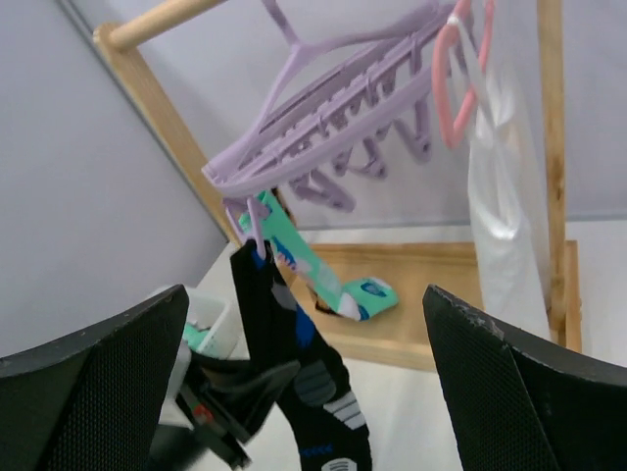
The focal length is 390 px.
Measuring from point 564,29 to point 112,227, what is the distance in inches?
37.29

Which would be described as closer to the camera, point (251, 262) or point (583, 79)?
point (251, 262)

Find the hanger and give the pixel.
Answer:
[230, 165]

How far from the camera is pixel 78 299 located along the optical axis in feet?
2.77

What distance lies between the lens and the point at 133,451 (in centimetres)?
10.4

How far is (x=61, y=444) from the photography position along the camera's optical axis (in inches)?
2.89

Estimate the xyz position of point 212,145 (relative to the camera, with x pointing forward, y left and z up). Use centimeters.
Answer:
(97.1, 25.7, 23.5)

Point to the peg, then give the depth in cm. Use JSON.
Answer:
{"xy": [257, 234], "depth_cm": 37.1}

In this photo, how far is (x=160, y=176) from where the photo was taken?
1.02 meters

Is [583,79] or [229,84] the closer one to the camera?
[583,79]

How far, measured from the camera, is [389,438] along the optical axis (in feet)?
1.77

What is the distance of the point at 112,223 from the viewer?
2.980 feet

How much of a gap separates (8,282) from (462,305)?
0.89m

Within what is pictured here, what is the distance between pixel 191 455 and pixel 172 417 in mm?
33

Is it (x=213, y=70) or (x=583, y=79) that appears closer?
(x=583, y=79)

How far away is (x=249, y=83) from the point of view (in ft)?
2.62

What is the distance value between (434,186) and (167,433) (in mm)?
680

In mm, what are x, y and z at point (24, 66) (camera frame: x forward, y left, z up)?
(761, 580, 345)

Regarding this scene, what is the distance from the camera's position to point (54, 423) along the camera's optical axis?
0.07 m
